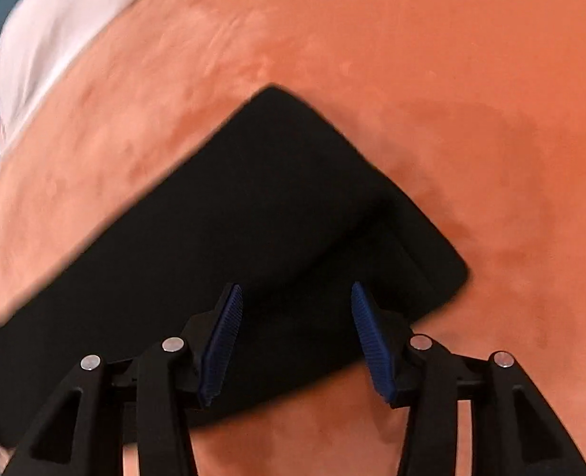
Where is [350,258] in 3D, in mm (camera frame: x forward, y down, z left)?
(133, 10, -27)

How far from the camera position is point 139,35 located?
406 millimetres

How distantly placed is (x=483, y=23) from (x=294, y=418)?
1.035 feet

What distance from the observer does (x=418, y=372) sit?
0.230 feet

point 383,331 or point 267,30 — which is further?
point 267,30

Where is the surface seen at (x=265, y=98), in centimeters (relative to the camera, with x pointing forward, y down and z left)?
(17.4, -9.0, 1.8)

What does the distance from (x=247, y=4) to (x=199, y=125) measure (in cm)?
20.7

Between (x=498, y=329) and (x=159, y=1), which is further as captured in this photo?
(x=159, y=1)

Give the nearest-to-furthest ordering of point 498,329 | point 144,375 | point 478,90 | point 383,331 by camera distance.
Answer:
1. point 144,375
2. point 383,331
3. point 498,329
4. point 478,90

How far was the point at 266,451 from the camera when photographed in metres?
0.132

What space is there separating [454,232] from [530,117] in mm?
98

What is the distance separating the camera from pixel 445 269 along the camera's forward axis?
0.402 ft

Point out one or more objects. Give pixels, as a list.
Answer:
- pants (249,197)

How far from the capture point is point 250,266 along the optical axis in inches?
5.57

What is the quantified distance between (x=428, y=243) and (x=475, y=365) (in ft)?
0.220

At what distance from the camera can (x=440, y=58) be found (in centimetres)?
16.0

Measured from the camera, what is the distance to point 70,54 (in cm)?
57.2

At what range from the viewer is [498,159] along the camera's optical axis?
130 millimetres
